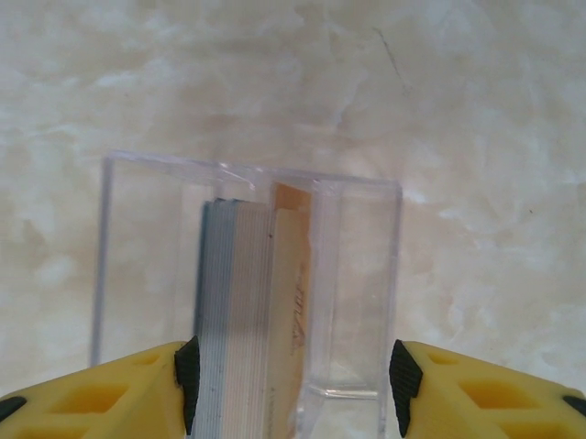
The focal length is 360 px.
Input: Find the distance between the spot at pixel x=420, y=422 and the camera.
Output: ~7.4 centimetres
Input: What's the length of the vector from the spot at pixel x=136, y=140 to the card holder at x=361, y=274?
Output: ~12.6 centimetres
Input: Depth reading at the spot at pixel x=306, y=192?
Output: ~17.5 centimetres
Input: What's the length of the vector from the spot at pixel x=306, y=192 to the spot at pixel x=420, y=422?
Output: ~11.7 centimetres
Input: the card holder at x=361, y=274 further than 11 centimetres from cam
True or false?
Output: True
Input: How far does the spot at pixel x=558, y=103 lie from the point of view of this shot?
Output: ~19.0 centimetres
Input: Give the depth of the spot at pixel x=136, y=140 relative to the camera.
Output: ~17.0 centimetres
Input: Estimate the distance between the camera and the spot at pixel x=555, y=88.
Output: ~19.0 centimetres
